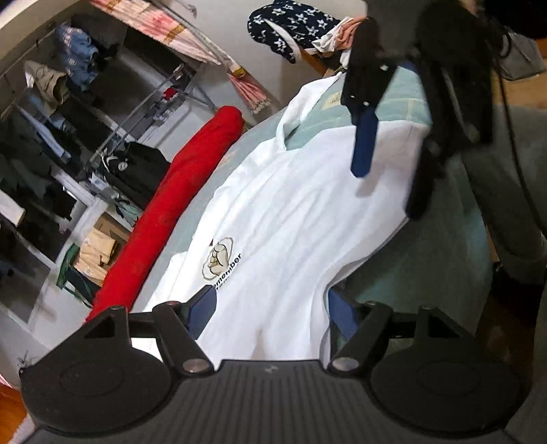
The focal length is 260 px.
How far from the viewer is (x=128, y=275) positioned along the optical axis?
72.8 centimetres

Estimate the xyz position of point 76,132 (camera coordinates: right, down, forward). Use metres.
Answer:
(-1.821, -0.904, 1.711)

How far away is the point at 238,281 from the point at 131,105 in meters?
2.683

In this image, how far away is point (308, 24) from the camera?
0.952 m

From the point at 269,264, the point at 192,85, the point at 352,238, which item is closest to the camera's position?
the point at 352,238

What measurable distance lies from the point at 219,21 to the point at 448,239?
1960 mm

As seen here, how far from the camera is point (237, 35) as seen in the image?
4.630ft

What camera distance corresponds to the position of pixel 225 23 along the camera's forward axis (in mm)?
1333

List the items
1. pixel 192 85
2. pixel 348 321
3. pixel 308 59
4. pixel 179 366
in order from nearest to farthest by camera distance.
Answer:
pixel 179 366
pixel 348 321
pixel 308 59
pixel 192 85

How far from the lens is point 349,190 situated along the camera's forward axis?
262mm

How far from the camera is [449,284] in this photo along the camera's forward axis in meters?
0.140

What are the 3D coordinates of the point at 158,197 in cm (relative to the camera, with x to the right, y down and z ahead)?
(-42.8, -12.0, 88.6)

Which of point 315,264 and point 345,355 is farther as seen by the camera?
point 315,264

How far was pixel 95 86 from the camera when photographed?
6.107 ft

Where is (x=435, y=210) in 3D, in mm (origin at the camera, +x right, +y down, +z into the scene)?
(128, -15, 170)

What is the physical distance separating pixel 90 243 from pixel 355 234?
6.137 feet

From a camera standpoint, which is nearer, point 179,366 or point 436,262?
point 179,366

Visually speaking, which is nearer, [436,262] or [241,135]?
[436,262]

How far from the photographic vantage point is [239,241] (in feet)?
1.223

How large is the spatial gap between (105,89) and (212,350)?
2.868 m

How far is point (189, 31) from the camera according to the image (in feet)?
4.682

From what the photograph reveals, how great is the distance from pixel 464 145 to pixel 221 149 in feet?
3.123

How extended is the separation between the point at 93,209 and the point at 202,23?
185.0cm
